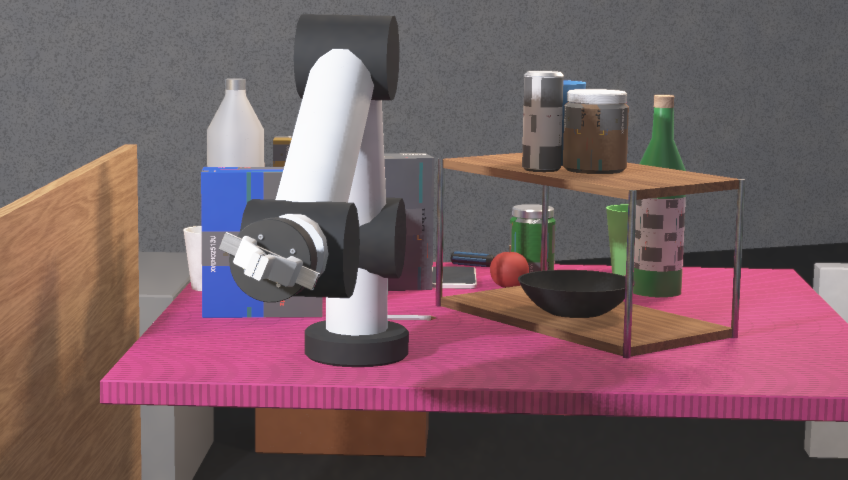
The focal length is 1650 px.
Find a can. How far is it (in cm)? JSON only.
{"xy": [542, 121], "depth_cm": 222.6}
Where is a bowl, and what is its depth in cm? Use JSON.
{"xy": [574, 299], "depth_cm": 223.9}
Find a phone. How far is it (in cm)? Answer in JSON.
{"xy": [457, 277], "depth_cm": 258.3}
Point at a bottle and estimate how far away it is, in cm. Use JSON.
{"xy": [660, 216], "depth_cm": 247.4}
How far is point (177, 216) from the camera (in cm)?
576.5
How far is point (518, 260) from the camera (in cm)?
252.5
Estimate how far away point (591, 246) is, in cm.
643.2
